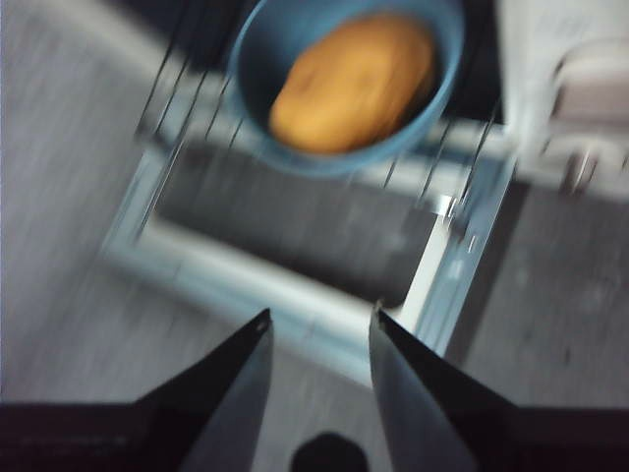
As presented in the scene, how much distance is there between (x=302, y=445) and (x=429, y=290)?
15.2 cm

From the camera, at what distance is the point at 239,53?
0.841ft

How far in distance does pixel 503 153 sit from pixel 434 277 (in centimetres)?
8.6

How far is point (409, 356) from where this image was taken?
10.0 cm

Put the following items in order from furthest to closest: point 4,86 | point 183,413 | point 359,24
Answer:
point 4,86 → point 359,24 → point 183,413

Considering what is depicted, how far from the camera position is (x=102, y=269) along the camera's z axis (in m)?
0.429

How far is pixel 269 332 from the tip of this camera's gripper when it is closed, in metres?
0.022

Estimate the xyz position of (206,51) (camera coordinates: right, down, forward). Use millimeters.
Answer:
(-94, -149, 361)

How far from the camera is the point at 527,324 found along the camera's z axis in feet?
0.937

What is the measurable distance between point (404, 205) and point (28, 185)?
0.423 metres

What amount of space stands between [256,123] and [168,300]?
0.718 feet

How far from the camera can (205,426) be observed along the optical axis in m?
0.074

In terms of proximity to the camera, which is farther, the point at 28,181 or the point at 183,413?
the point at 28,181

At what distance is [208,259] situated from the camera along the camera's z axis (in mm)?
370

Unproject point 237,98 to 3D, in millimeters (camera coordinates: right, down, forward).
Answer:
(-47, -75, 245)

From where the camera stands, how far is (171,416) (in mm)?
62

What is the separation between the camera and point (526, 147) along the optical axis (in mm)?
241

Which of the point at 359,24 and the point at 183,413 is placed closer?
the point at 183,413

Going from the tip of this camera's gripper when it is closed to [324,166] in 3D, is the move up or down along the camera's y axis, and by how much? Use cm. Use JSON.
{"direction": "up", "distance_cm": 5.9}

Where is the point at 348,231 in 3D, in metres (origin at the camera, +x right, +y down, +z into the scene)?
(0.020, -0.002, 0.345)

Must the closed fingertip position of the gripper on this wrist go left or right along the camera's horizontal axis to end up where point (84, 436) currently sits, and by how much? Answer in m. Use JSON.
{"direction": "left", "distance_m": 0.028}

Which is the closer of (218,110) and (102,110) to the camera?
(218,110)

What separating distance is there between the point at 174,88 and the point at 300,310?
0.221m

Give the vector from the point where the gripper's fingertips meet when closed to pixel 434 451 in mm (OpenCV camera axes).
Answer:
(21, 14, -52)

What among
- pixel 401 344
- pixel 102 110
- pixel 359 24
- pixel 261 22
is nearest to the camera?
pixel 401 344

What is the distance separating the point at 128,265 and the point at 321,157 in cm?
27.8

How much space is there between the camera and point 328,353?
0.296 m
